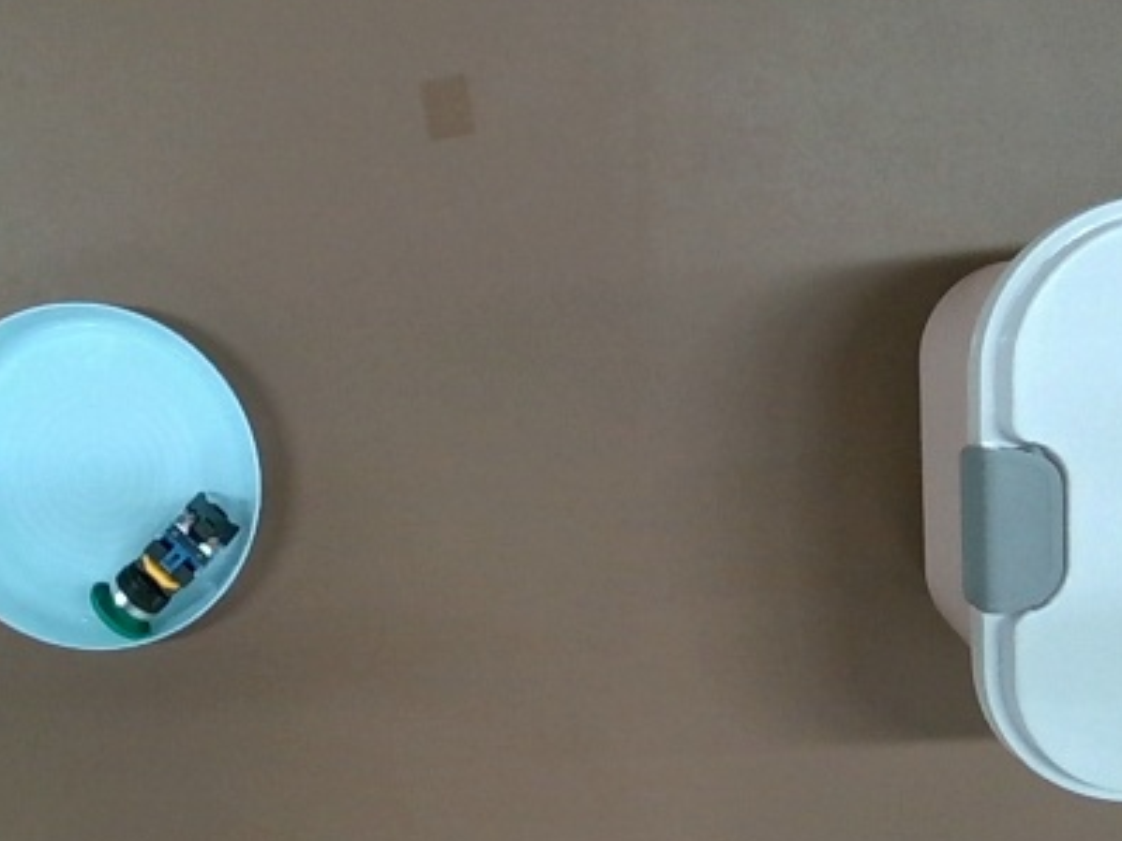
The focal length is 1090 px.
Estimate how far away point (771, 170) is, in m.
0.54
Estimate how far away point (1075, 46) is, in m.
0.53
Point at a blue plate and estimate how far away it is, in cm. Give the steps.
Pixel: (77, 423)
Opposite edges: (87, 305), (87, 648)
Size in pixels = 648 - 305 = 343 px
Actual size: about 18.3 cm
Depth = focal length * actual size / size in pixels = 1090 * 18.3 / 343 = 58.2 cm
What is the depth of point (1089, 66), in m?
0.53
